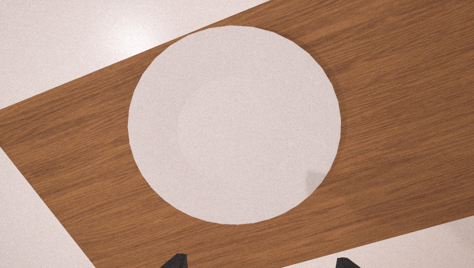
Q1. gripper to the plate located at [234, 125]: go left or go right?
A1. left

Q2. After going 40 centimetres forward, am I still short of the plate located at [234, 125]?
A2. no

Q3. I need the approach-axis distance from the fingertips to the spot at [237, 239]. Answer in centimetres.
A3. 18.4 centimetres

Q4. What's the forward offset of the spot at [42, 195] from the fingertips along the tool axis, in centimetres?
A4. 17.1 centimetres

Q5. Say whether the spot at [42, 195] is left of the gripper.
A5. yes

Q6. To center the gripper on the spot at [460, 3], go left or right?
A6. right

